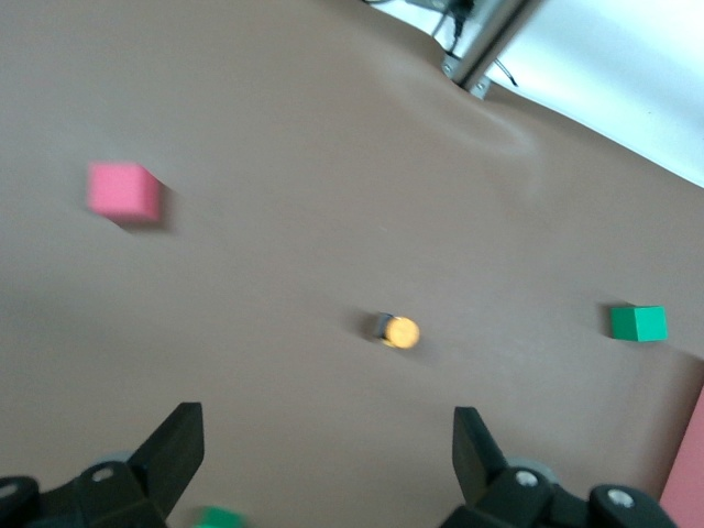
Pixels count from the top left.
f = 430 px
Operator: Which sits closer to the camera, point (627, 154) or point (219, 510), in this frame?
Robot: Point (219, 510).
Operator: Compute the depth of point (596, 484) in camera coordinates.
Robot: ~0.636 metres.
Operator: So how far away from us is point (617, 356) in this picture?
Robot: ~0.656 metres.
